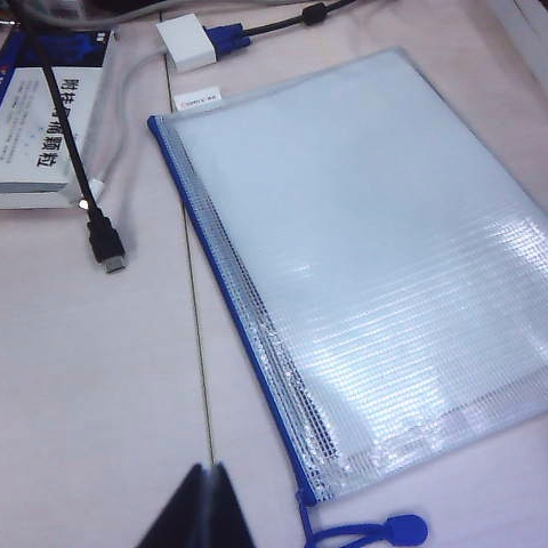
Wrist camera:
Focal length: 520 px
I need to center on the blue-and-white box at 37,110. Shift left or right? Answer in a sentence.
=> Relative to the end effector, the blue-and-white box at 37,110 falls on the left.
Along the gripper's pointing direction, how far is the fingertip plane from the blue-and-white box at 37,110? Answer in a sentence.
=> Measured along the approach axis, the fingertips are short of the blue-and-white box at 37,110 by 14.4 inches.
